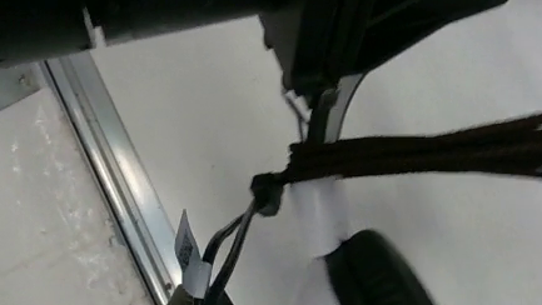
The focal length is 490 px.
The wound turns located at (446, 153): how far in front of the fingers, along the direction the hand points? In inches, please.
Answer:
That'd be 2.2 inches.
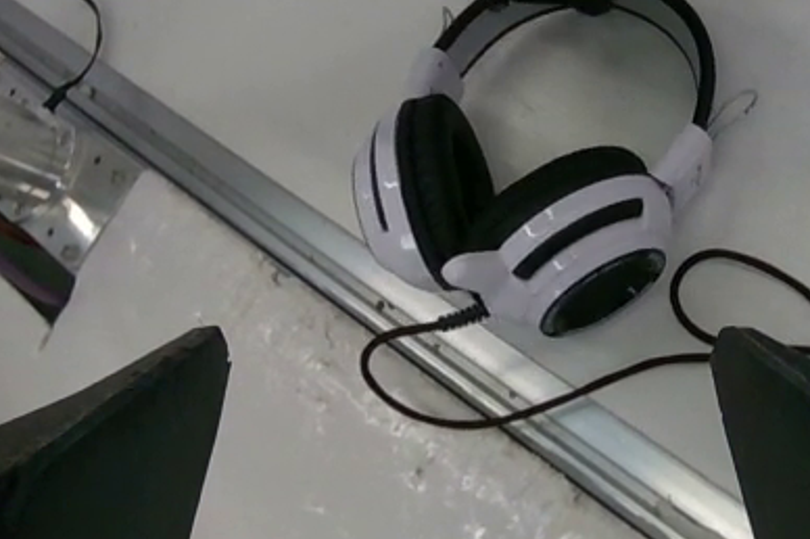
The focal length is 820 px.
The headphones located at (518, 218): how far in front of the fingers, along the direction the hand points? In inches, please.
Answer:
That'd be 6.0 inches.
